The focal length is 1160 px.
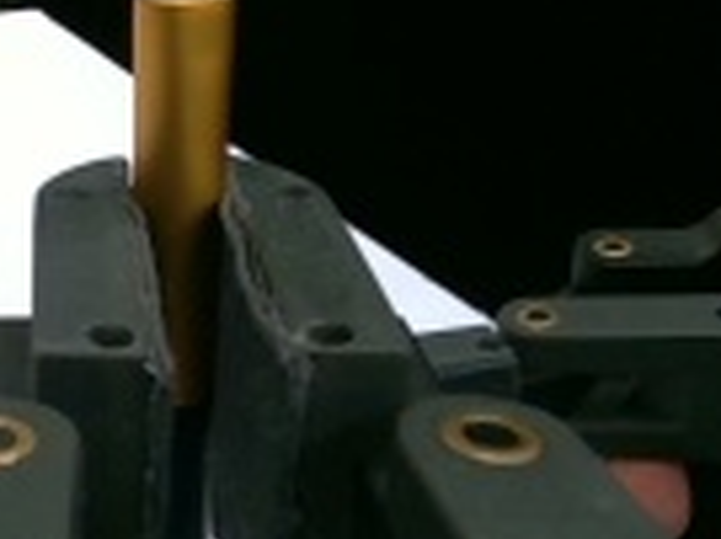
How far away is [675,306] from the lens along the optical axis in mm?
169

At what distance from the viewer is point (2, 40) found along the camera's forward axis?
0.529m

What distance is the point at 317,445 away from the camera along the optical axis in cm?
8.3

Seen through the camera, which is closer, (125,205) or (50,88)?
(125,205)

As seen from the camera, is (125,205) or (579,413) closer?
(125,205)

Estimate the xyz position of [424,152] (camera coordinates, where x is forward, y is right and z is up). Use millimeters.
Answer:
(1127, 54, 110)

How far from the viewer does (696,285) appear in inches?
7.17

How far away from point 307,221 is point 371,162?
3.488ft

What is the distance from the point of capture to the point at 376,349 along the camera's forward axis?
8.3 centimetres

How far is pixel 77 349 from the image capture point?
3.03 inches

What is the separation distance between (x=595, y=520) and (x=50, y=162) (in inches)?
16.03

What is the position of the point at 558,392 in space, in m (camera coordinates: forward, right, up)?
(0.169, 0.025, -0.016)

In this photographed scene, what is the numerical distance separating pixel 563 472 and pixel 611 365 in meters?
0.094

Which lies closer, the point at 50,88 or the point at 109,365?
the point at 109,365

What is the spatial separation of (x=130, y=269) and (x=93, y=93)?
17.62 inches

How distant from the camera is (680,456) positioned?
17.3 cm

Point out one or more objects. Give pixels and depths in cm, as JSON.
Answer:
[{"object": "makeup brush", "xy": [184, 56], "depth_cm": 9.9}]

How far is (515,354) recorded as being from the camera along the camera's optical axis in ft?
0.537
